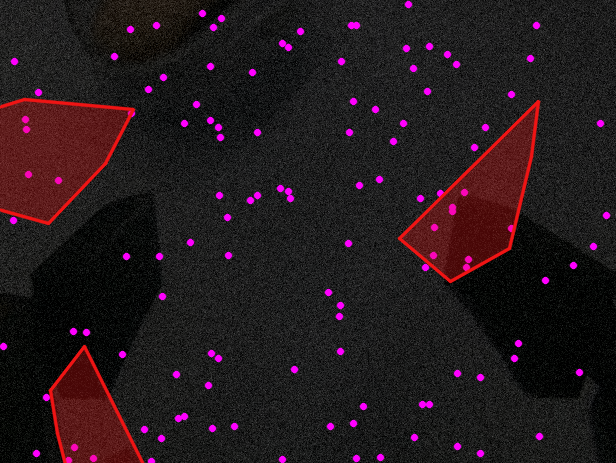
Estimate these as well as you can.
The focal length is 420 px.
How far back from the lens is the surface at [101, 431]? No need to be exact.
around 17 centimetres
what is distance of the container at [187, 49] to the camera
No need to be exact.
around 16 centimetres
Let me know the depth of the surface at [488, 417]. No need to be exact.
around 19 centimetres
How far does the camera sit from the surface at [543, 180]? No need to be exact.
around 23 centimetres
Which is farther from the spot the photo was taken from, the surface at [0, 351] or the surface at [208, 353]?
the surface at [208, 353]
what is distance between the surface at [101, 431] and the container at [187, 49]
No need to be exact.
around 16 centimetres
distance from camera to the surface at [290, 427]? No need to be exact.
around 18 centimetres
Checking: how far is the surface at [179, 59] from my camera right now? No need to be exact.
around 16 centimetres
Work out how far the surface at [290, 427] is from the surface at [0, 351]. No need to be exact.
around 15 centimetres
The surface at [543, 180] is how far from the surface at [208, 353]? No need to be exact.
around 20 centimetres
